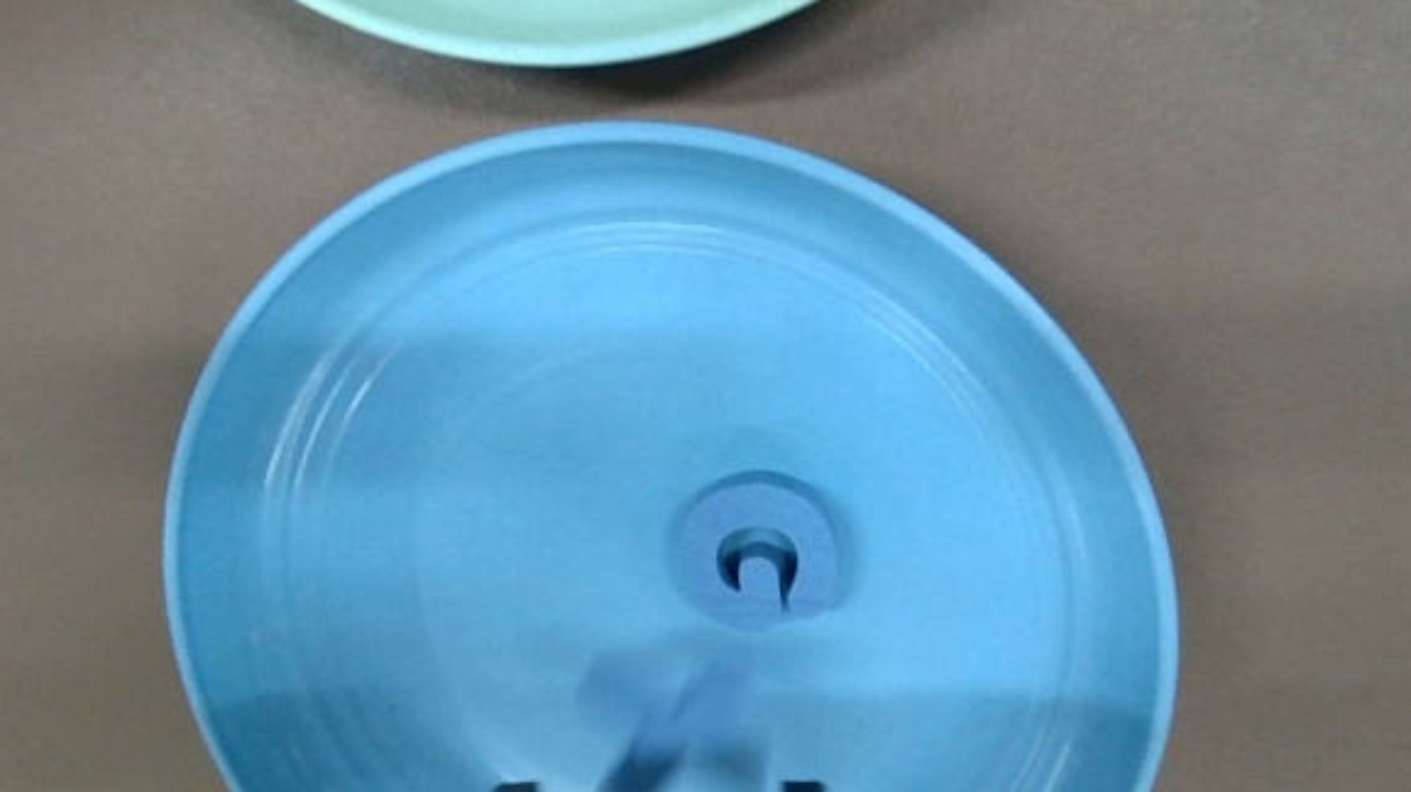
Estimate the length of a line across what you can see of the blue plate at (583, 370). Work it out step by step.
Real size: about 19.1 cm
Edges: (225, 773), (1093, 378)
Apparent size = sqrt((1093 - 225)^2 + (773 - 378)^2) = 954 px
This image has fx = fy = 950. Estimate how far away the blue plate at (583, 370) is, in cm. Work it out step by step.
Distance from the camera = focal length * real size / apparent size = 950 * 19.1 / 954 = 19.0 cm
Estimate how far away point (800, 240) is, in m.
0.174
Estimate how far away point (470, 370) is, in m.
0.196
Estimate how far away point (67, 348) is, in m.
0.219
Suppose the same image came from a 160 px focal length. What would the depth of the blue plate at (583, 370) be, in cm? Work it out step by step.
Distance from the camera = focal length * real size / apparent size = 160 * 19.1 / 954 = 3.2 cm
